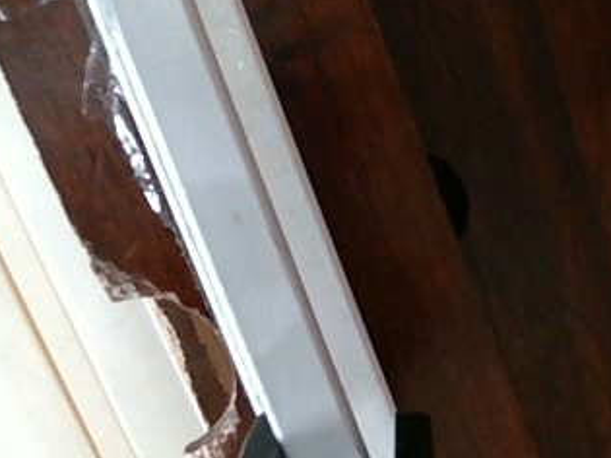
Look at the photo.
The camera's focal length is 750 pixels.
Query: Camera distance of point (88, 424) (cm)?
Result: 30
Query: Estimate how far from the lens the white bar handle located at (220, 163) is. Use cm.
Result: 14
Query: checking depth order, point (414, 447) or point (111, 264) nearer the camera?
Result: point (414, 447)
